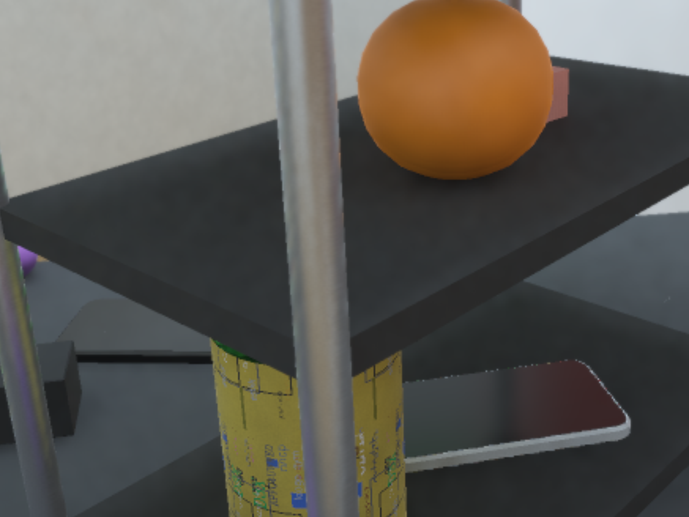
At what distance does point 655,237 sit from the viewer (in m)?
0.741

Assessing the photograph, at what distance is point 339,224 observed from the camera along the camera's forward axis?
0.814 feet

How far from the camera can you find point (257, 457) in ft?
1.241

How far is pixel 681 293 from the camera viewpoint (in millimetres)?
652

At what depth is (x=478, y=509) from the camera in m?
0.443

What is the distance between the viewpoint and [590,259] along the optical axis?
0.711m

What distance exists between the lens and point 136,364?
0.605 meters

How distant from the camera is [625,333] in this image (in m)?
0.582

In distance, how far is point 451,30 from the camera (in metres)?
0.348
